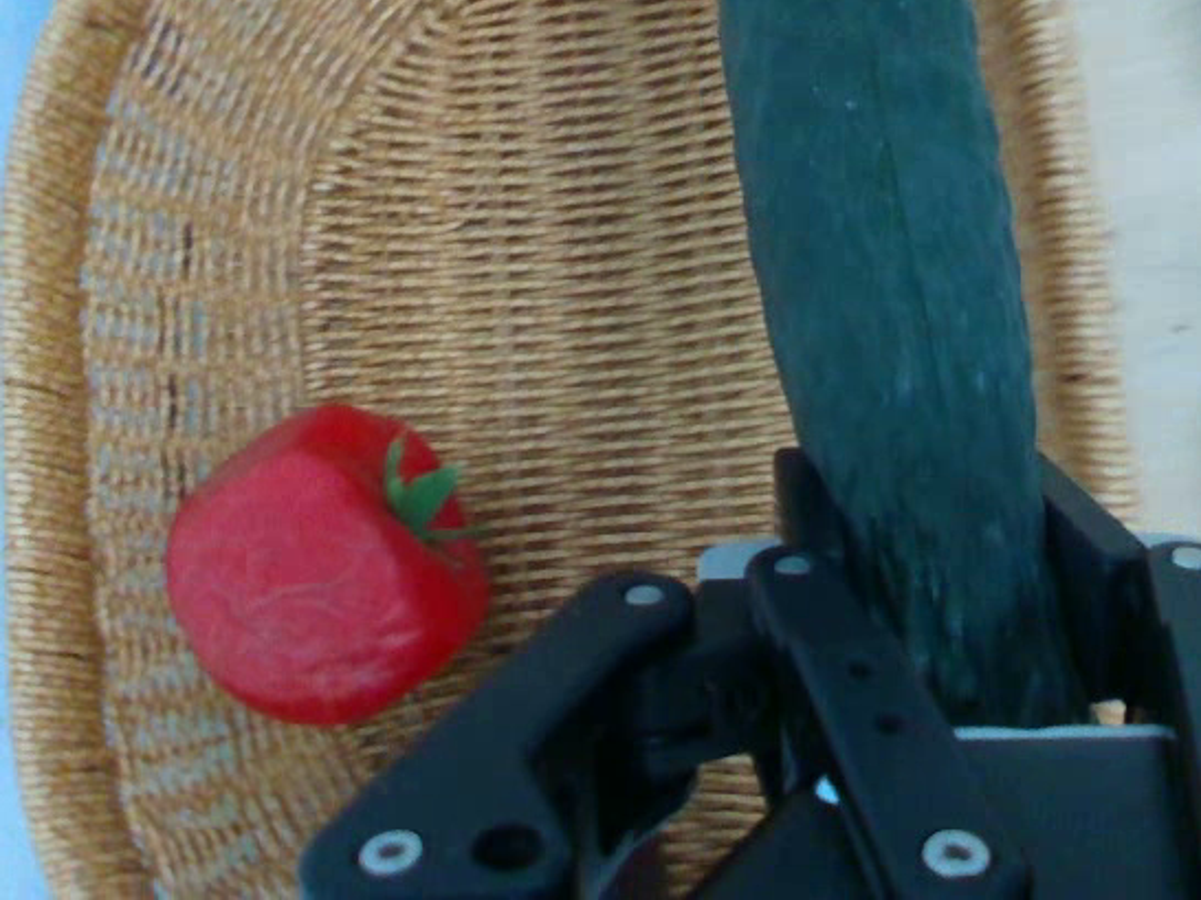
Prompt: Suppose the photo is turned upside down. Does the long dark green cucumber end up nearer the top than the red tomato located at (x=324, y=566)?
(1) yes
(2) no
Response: (2)

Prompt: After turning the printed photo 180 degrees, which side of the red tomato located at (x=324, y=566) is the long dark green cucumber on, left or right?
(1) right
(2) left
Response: (2)

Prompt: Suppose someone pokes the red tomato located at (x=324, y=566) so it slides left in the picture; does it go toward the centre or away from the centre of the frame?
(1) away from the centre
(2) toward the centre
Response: (1)

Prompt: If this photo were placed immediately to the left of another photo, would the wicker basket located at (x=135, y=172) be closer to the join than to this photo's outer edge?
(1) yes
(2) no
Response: (2)

